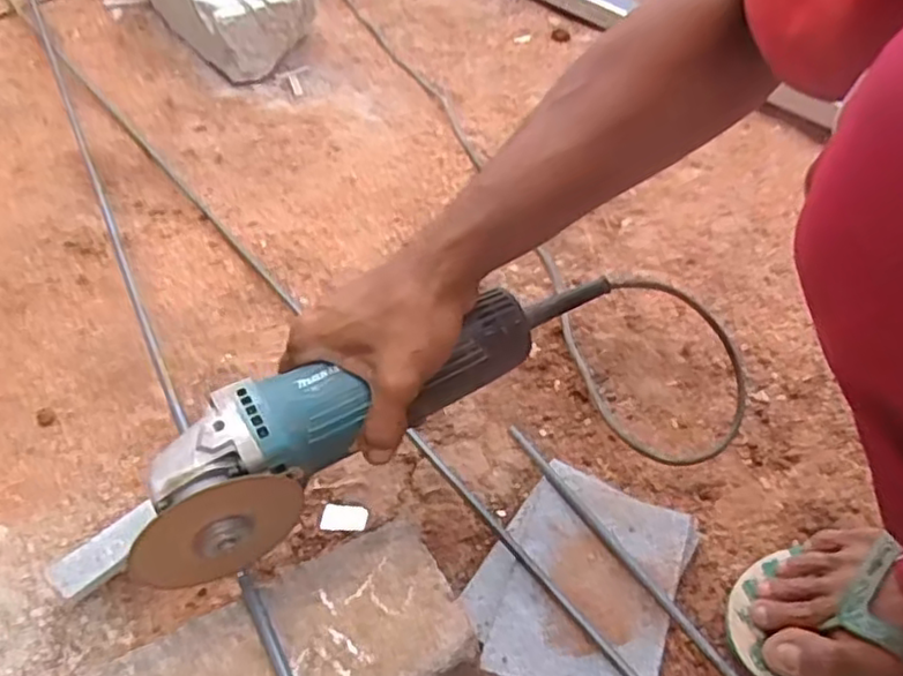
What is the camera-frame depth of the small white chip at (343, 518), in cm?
58.6
